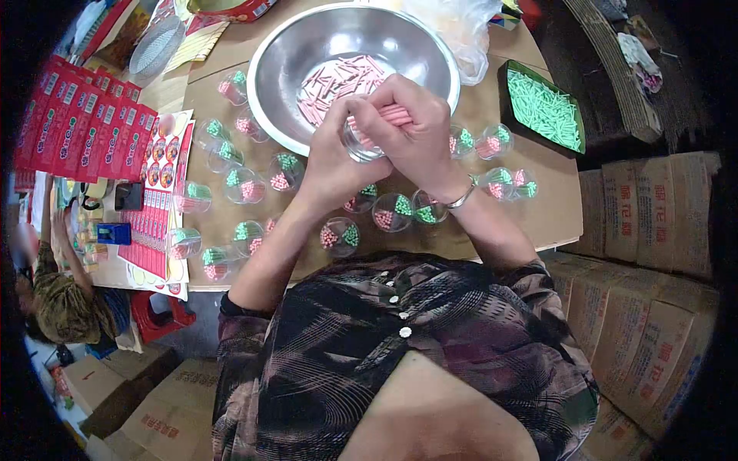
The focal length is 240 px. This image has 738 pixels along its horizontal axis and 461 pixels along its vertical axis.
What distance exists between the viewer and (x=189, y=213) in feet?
1.345

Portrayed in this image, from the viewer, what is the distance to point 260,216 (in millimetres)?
422

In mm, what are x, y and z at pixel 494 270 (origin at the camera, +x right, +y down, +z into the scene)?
(170, 56, 282)

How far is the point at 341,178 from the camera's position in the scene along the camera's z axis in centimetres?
21.8

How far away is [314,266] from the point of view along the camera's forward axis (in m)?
0.423

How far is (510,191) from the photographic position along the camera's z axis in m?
0.391

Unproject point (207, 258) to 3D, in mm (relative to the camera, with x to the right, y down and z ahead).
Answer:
(-297, 54, 361)

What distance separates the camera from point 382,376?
15.9cm

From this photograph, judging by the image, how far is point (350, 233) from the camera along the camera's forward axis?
0.375 metres

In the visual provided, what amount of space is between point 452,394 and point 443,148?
0.201 metres

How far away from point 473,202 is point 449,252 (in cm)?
25.6

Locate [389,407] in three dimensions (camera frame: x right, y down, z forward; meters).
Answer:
(0.015, 0.130, 0.135)

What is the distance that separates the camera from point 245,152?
41.8 centimetres

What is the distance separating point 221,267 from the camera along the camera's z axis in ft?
1.197
